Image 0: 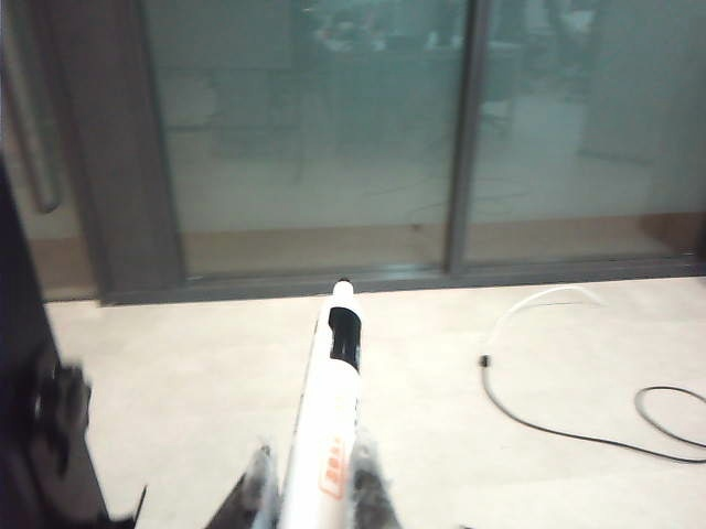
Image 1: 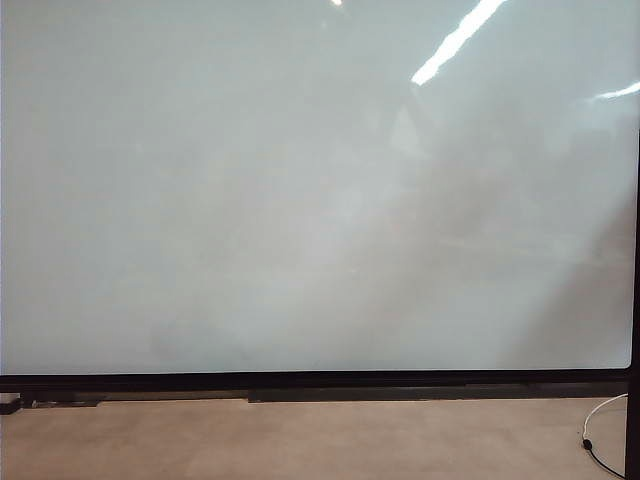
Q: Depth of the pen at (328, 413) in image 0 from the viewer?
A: 0.4 ft.
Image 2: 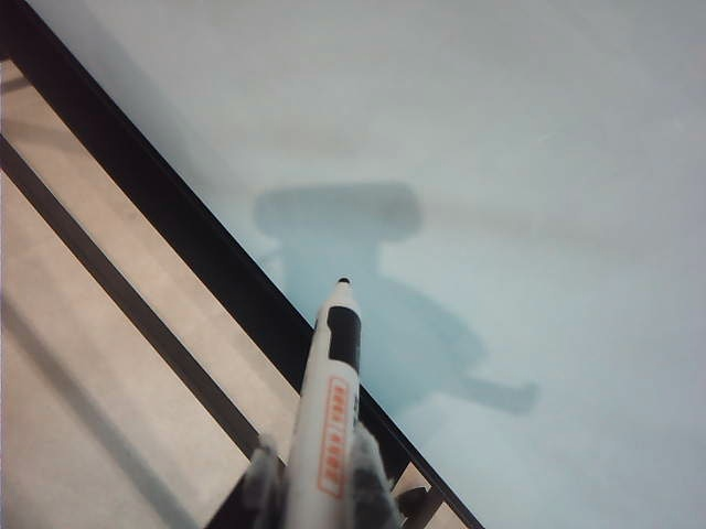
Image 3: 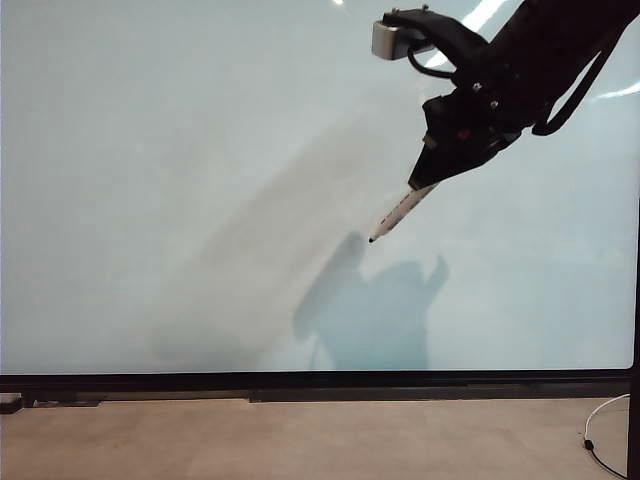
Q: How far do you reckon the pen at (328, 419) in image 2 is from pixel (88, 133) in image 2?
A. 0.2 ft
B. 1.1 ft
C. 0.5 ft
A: B
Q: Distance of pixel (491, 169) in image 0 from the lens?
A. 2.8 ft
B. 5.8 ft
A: B
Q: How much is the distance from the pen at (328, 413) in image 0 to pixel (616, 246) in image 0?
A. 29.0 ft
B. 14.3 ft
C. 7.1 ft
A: C
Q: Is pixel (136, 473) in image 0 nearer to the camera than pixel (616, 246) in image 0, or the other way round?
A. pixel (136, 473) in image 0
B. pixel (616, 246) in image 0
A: A
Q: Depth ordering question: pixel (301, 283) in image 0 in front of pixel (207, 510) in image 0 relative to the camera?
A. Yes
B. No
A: B
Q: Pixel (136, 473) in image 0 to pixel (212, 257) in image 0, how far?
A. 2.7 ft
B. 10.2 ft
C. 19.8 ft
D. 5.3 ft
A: A
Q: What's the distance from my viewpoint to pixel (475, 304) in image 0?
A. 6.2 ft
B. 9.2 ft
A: A
